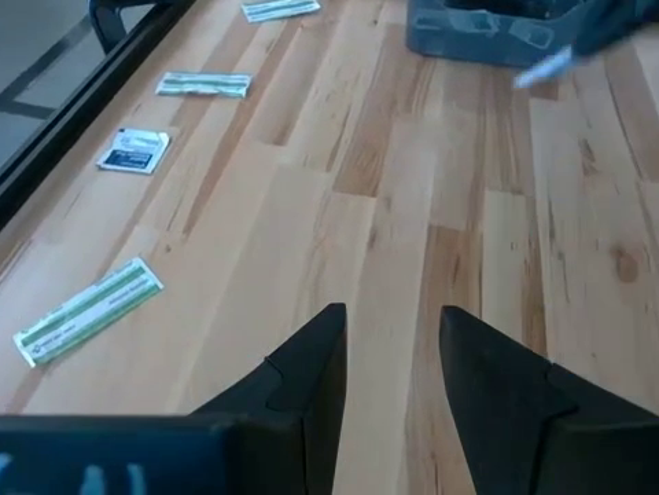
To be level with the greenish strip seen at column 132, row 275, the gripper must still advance 19.8 centimetres.
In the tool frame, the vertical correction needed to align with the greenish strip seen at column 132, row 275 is 7.0 centimetres down.
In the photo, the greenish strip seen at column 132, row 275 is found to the left of the gripper.
